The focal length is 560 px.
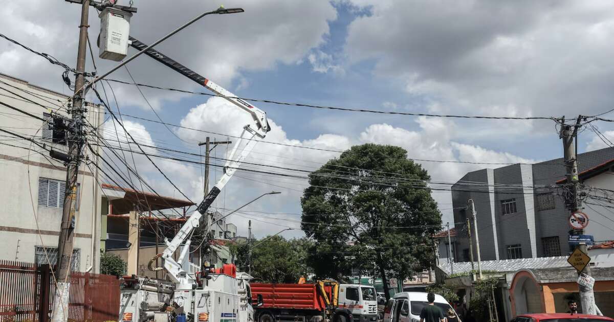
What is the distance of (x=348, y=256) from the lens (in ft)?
137

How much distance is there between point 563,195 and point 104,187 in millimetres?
22984

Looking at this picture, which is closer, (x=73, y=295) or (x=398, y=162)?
(x=73, y=295)

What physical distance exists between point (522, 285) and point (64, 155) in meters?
19.1

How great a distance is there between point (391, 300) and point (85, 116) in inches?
506

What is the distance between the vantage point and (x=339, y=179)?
4416 centimetres

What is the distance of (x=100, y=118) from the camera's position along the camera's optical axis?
1062 inches

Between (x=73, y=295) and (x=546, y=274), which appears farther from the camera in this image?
(x=546, y=274)

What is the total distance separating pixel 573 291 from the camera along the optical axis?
21.7m

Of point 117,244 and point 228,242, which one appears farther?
point 228,242

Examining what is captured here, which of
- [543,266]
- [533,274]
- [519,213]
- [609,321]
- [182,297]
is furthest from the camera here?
[519,213]

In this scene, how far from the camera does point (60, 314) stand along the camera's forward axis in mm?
12820

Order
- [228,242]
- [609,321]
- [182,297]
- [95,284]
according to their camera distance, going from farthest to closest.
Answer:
[228,242], [95,284], [182,297], [609,321]

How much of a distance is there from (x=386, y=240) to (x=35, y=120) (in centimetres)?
2508

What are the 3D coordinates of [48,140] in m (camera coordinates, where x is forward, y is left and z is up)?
(23.00, 10.60, 0.83)

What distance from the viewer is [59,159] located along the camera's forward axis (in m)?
13.0

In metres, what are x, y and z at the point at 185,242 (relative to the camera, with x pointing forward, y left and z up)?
(20.92, 4.51, -3.04)

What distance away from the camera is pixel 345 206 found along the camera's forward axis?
43.2 m

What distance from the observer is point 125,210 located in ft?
133

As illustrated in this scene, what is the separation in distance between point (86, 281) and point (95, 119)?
10.6 metres

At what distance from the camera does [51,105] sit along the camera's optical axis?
2556cm

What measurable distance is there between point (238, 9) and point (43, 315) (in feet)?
32.3

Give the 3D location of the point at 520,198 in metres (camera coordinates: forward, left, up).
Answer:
(42.78, -16.29, -2.83)
